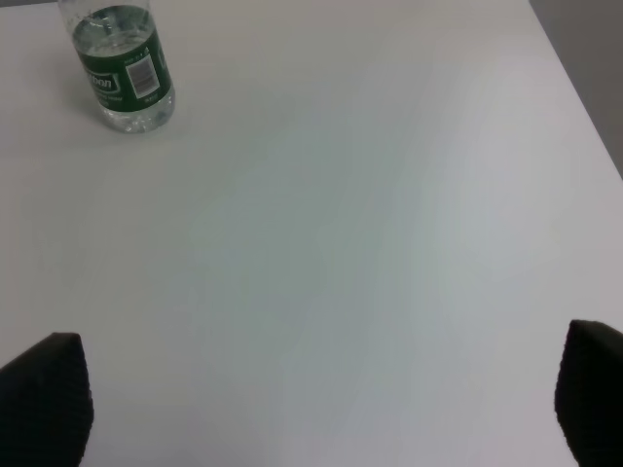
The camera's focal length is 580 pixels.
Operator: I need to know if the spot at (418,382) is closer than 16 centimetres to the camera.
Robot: nope
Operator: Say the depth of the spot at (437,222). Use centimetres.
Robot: 40.8 centimetres
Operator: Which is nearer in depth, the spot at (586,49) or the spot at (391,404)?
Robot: the spot at (391,404)
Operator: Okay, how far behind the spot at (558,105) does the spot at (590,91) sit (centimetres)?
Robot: 29.5 centimetres
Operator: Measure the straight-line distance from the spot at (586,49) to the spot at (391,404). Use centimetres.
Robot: 58.0 centimetres
